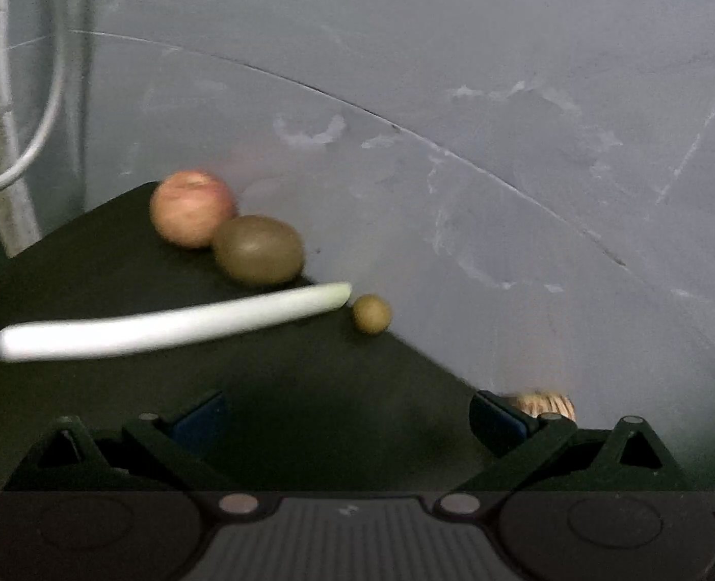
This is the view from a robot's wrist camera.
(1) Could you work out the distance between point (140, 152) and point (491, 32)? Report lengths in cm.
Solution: The distance is about 38.8 centimeters.
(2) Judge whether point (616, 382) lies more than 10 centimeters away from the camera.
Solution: yes
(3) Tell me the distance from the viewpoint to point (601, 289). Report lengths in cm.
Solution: Maybe 20.0 centimeters.
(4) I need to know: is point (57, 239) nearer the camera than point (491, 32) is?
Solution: no
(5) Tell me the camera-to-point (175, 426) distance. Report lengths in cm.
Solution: That's 10.2 centimeters.
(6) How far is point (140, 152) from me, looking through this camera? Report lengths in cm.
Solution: I'd say 37.2 centimeters.
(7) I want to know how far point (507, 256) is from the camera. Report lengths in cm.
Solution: Looks like 22.7 centimeters.
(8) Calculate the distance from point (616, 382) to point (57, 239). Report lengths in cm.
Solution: The distance is about 45.7 centimeters.
